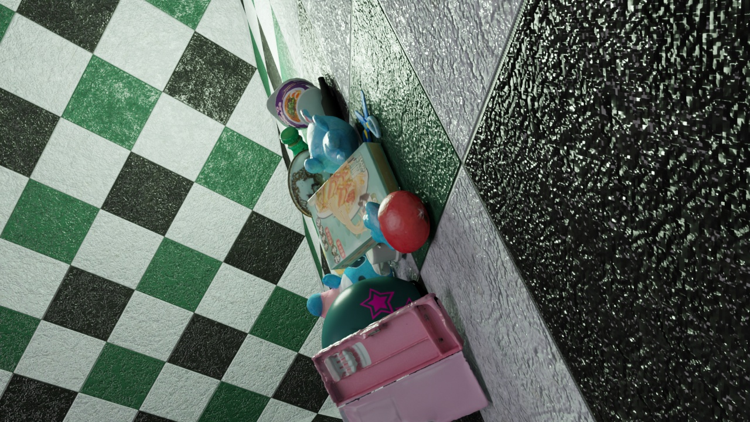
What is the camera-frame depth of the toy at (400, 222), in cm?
78.6
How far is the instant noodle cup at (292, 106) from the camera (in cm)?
121.1
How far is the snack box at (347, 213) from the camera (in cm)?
91.7
